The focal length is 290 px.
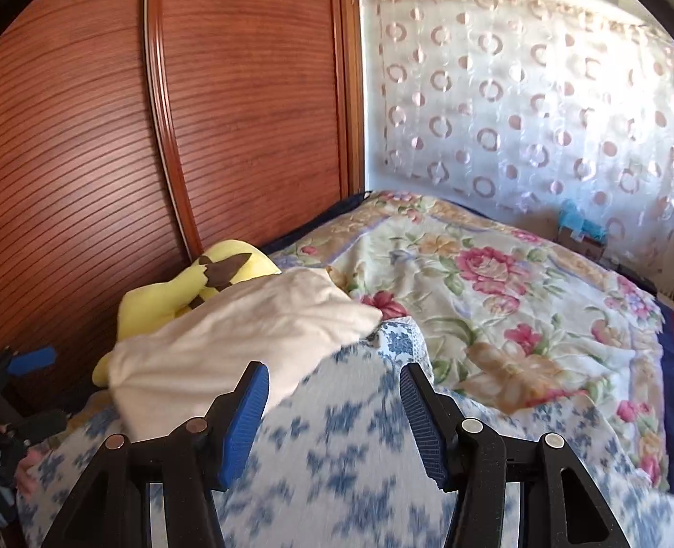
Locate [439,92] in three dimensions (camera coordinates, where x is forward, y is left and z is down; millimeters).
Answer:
(1369, -573, -1036)

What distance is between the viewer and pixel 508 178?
54.64 inches

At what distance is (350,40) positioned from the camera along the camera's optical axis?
91.2cm

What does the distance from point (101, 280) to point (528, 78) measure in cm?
191.0

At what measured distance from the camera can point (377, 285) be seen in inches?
27.13

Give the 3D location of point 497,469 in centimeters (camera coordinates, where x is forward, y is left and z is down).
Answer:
(5.2, -3.9, 4.6)

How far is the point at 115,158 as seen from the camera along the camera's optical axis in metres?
0.461

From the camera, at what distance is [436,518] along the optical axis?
0.441 feet

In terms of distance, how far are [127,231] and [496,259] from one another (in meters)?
0.977

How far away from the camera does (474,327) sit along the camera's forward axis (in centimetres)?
56.8

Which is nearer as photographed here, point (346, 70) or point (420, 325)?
point (420, 325)

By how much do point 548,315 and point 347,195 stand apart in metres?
0.871

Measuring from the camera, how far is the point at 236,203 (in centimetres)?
77.3

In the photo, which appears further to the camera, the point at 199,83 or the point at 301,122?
the point at 301,122

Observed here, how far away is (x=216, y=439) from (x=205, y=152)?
0.728 meters

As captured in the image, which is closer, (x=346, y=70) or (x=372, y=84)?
(x=346, y=70)

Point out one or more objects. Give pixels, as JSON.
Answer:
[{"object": "ring-patterned white curtain", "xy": [549, 112]}]

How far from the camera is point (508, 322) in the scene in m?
0.584
